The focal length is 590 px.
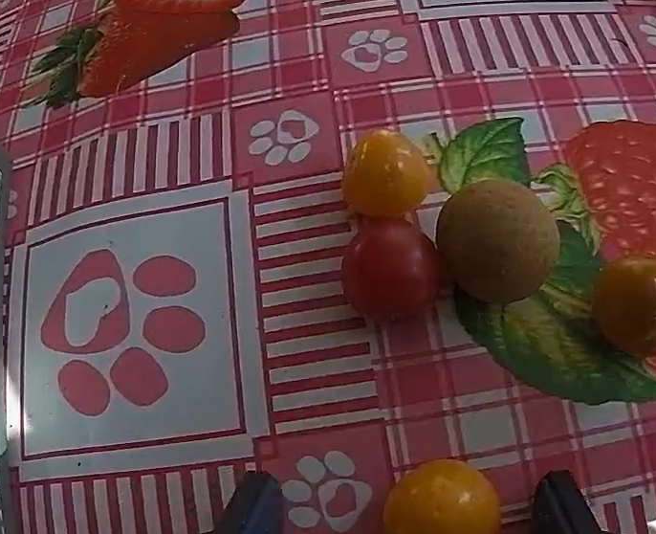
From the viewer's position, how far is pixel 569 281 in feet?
0.442

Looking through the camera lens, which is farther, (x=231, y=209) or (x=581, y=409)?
(x=231, y=209)

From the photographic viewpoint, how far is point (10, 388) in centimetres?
14.4

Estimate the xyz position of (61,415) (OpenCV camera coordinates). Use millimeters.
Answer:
(-70, 36, 138)

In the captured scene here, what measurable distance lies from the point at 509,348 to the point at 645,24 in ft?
0.414

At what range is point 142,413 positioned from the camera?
0.136 metres

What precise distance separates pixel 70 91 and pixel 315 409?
13.9 centimetres

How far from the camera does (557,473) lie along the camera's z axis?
0.107 metres

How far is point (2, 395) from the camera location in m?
0.139

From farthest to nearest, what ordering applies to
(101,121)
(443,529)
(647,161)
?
(101,121), (647,161), (443,529)

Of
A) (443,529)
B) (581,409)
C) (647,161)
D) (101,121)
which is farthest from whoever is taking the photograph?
(101,121)

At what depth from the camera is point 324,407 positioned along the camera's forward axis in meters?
0.131

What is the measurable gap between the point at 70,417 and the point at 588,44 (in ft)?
0.606

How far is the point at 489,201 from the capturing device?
12.2 cm

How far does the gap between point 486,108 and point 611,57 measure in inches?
1.91

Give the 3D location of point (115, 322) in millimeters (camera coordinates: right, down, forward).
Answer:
(-56, 13, 146)

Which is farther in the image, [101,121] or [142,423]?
[101,121]

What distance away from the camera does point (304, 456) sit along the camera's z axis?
0.127 m

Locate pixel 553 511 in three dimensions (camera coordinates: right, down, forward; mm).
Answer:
(41, 45, 96)

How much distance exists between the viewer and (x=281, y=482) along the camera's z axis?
0.125m

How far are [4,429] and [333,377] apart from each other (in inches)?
3.51

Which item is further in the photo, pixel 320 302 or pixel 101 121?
pixel 101 121

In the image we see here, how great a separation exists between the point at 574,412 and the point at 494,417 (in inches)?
0.73
